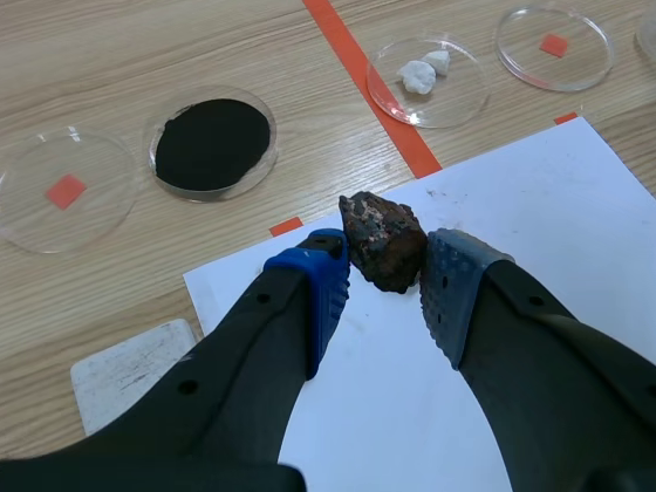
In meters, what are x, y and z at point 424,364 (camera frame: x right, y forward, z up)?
(0.052, 0.242, -0.063)

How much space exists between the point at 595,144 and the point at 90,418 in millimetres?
347

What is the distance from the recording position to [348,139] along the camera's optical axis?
31.1cm

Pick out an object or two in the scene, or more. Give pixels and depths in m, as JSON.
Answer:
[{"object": "streak plate", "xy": [132, 371], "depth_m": 0.232}, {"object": "mineral", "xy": [383, 243], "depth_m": 0.130}, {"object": "white paper sheet", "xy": [576, 202], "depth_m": 0.289}, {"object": "worktop", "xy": [74, 62], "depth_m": 0.344}]

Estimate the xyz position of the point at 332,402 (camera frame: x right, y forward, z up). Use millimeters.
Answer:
(2, 234, -80)

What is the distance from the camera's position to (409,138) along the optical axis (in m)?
0.312

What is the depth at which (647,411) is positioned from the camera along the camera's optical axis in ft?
0.216

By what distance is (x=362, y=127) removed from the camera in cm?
31.6

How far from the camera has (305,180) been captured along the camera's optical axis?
0.971ft

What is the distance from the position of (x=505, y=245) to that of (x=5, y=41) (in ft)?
1.276

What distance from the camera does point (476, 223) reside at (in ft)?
0.925

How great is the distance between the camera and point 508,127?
0.317 metres

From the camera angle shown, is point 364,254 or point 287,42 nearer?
point 364,254

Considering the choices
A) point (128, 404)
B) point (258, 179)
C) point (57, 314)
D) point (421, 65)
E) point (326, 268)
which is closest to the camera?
point (326, 268)

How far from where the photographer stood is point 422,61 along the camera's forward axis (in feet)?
1.078

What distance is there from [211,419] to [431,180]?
0.251 m

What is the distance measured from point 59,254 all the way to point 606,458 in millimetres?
287

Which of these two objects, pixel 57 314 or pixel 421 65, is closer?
pixel 57 314
